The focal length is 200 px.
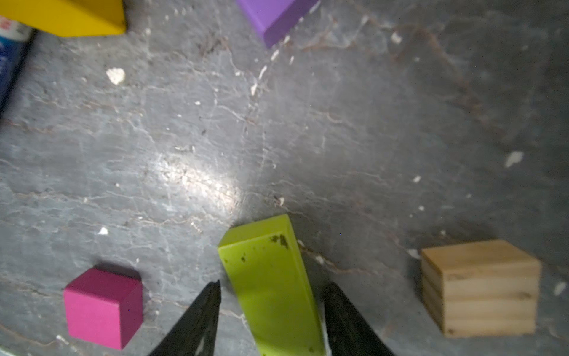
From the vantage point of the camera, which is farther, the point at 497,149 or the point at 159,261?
the point at 159,261

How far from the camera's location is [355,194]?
8.2cm

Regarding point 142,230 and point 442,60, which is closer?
point 442,60

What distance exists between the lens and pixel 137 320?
11.1cm

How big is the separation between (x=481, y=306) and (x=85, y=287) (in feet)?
0.558

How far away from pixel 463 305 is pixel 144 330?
0.159 metres

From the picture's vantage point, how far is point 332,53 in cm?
7.0

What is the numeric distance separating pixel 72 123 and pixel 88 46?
0.107 ft

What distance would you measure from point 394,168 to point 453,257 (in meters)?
0.039

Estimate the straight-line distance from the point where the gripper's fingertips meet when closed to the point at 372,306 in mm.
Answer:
49

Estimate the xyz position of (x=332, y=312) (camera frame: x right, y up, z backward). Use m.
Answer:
(0.026, -0.055, -0.087)

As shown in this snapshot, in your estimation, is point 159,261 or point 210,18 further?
point 159,261

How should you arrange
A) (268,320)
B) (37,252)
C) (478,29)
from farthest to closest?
(37,252) → (268,320) → (478,29)

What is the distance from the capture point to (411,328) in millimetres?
95

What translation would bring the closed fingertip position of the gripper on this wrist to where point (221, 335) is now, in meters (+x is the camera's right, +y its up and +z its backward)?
(-0.027, -0.031, -0.016)

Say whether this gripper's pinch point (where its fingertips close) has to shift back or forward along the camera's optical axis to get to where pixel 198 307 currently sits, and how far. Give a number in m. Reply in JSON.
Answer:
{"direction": "back", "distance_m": 0.022}

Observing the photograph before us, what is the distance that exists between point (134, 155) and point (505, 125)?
146mm

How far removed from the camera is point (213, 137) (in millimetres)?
83

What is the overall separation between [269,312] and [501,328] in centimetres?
8.7

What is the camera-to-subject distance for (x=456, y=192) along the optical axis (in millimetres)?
77

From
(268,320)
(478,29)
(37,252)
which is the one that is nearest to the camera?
(478,29)

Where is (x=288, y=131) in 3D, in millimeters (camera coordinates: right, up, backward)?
(6, 17, -79)

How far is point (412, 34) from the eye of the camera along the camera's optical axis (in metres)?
0.066

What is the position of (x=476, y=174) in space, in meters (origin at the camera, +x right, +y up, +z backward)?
(0.077, 0.001, -0.075)

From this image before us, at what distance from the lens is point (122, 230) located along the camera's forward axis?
3.97 inches

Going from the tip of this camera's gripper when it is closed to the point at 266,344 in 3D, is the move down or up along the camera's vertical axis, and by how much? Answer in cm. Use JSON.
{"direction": "down", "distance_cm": 1.9}

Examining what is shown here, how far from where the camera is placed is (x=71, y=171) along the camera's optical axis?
9.5cm
